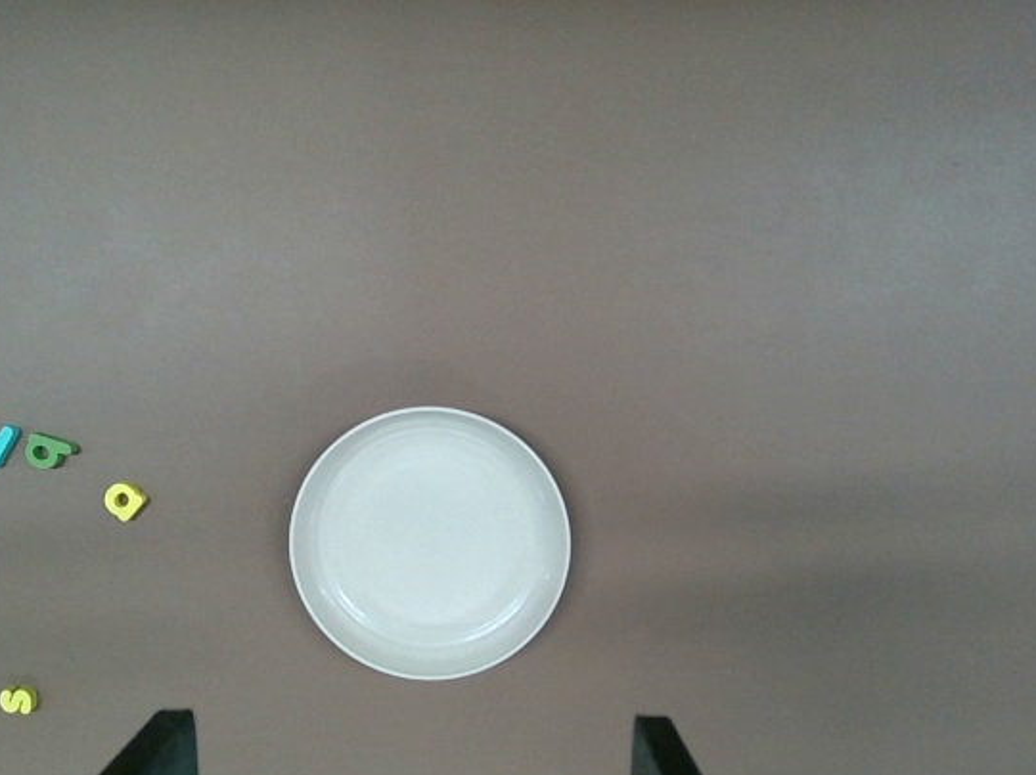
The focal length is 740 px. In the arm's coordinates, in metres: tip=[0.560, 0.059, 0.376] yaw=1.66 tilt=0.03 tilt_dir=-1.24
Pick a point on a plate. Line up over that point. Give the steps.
Plate: at (429, 521)
Where the gripper would land: (465, 481)
Gap right in the image ≈ -0.027 m
Gap up in the image ≈ -0.029 m
Image right, in the arm's axes = (cos(yaw), sin(yaw)) = (cos(1.66), sin(1.66)) = (-0.089, 0.996)
Image up, in the arm's axes = (-sin(yaw), cos(yaw)) = (-0.996, -0.089)
Move = gap right × image right + gap up × image up = -0.027 × (-0.089, 0.996) + (-0.029) × (-0.996, -0.089) = (0.031, -0.024) m
Target = tip + move = (0.560, 0.059) + (0.031, -0.024) = (0.591, 0.035) m
Distance to move = √(0.031² + (-0.024)²) = 0.039 m
Lined up before moving (within 0.02 m)? 0.039 ≥ 0.02, so no
